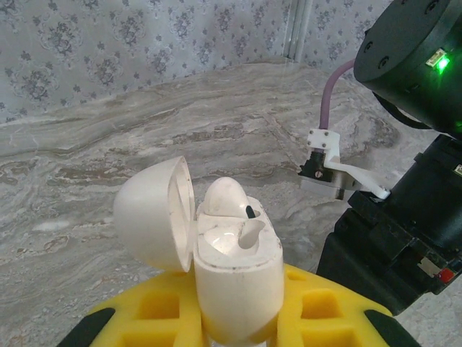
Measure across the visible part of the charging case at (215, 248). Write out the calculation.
True span ~ 4.5 cm
Edge pixels: (141, 171), (277, 313)
Span in pixels = sqrt((277 - 141)**2 + (313 - 171)**2) = 197 px
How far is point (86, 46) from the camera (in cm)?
48.2
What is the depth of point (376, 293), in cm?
16.9
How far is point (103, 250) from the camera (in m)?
0.270
